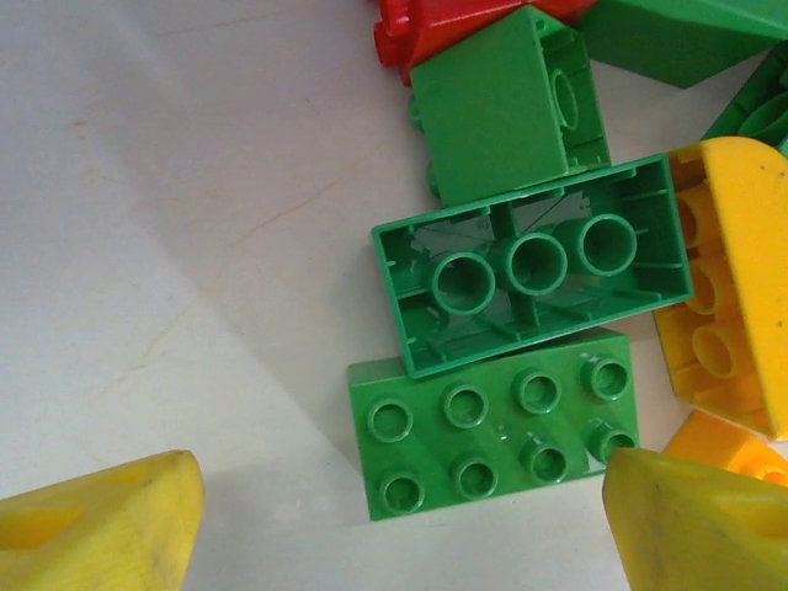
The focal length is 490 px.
<question>If the gripper moved sideways into the green square brick at (x=674, y=42), which side of the gripper, left or right, would trail behind the contact, as the camera sees it?</question>
<answer>left</answer>
<question>Gripper's trailing side when heading for the green square brick at (x=674, y=42), camera view: right or left?</question>
<answer>left</answer>
<question>Which should a helper touch first if told to work through the objects from left to right in this photo, the red lego at (x=414, y=30) or the green lego at (x=537, y=418)?</question>
<answer>the red lego</answer>
<question>Is the red lego at (x=414, y=30)'s center x pixel coordinate greater than the green lego at (x=537, y=418)'s?</question>
<answer>no</answer>
<question>With y measured upward from the image's bottom edge, which of the red lego at (x=414, y=30) or the green lego at (x=537, y=418) comes first when sorting by y ascending?</question>
<answer>the green lego</answer>
